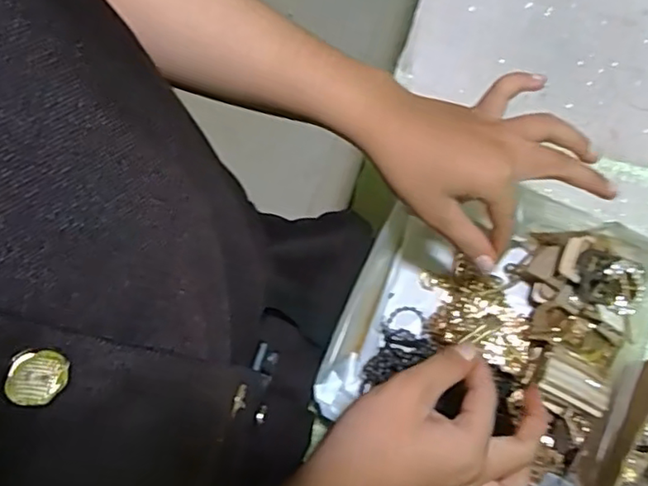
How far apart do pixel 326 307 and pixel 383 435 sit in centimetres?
13.2

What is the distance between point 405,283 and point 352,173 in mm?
99

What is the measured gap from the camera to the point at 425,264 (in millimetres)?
476

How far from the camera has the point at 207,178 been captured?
0.255 m

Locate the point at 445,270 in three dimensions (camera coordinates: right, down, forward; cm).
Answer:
(9.7, 2.2, 47.1)

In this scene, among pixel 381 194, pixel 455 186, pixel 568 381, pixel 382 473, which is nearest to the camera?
pixel 382 473

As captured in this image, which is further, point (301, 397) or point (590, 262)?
point (590, 262)

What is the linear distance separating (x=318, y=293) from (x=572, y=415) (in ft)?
0.622

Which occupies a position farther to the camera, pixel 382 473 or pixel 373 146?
pixel 373 146

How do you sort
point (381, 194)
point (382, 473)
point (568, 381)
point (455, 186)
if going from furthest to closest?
point (381, 194) → point (568, 381) → point (455, 186) → point (382, 473)

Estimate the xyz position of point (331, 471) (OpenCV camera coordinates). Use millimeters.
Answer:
(4, 109, 286)

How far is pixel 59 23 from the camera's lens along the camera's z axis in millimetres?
188

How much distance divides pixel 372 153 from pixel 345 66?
5.2 cm

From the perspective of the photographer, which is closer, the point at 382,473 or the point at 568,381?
the point at 382,473

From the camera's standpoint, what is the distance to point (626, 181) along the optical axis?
0.478 metres

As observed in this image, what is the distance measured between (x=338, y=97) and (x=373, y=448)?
19.0 cm

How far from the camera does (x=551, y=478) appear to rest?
38.3 cm

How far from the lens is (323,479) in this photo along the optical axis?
28.5 cm

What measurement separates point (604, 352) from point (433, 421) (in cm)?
16.7

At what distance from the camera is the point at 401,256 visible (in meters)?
0.481

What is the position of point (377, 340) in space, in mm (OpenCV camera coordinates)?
(41, 73, 455)

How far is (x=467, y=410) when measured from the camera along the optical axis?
12.11 inches

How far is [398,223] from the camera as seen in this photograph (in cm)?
45.1
